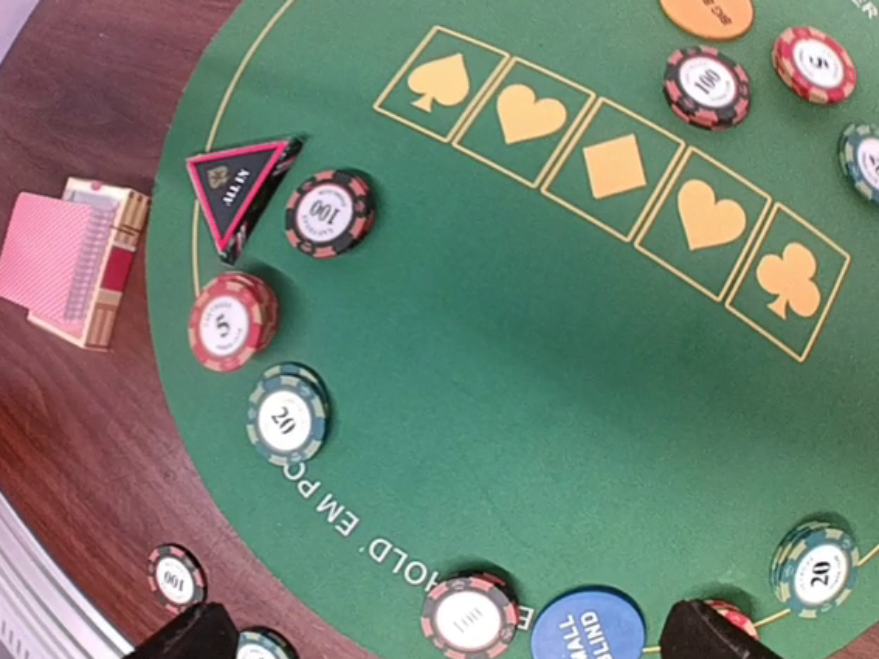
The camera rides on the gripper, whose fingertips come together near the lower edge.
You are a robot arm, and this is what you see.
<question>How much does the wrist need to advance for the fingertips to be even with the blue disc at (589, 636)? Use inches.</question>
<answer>2.7in along the approach axis.</answer>
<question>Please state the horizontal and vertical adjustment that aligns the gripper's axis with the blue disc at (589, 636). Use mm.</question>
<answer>Move the gripper 60mm to the right and 95mm down.</answer>
